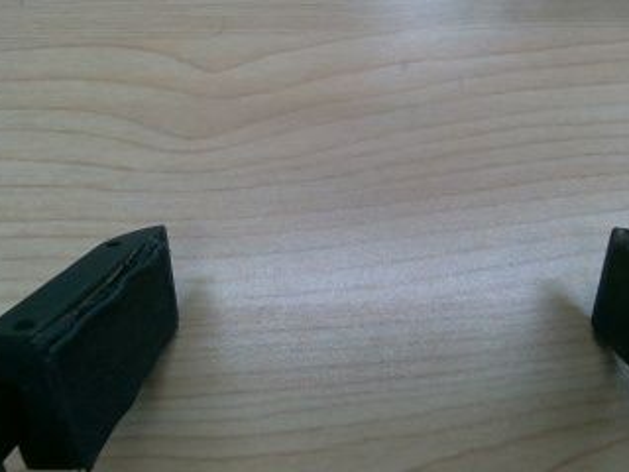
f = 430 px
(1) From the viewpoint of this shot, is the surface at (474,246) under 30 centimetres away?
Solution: yes
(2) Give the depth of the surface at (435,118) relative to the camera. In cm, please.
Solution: 15.3 centimetres
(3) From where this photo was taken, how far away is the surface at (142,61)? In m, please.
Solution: 0.175 metres
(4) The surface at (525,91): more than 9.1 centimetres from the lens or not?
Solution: yes
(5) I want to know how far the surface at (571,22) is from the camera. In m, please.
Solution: 0.170 metres
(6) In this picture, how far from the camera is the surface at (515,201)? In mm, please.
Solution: 136 millimetres
